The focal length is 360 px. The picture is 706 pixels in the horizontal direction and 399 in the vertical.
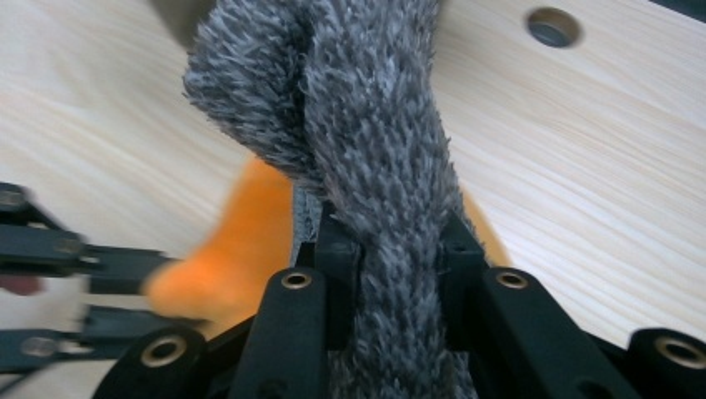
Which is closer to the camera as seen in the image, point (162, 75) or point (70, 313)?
point (70, 313)

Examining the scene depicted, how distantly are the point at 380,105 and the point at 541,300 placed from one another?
4.7 cm

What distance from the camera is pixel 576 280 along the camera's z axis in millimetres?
220

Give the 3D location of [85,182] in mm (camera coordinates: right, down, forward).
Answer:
(-173, -12, 233)

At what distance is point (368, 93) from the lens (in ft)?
0.23

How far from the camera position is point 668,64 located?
0.29m

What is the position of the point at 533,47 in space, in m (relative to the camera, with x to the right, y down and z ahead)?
(0.150, -0.127, 0.296)

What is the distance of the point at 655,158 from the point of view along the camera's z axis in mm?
258

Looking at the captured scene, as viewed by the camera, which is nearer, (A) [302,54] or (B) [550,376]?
(B) [550,376]

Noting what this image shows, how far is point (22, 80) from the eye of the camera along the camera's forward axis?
26.3 cm

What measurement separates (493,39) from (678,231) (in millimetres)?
193

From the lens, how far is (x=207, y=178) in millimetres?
236

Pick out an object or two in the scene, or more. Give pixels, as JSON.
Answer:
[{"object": "orange plush toy", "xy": [233, 250]}]

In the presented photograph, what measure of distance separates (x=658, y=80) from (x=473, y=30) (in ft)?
0.50

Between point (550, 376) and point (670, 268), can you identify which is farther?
point (670, 268)

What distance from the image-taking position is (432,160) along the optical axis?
75 millimetres

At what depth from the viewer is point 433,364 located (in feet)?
0.24

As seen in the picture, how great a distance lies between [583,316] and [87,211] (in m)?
0.31
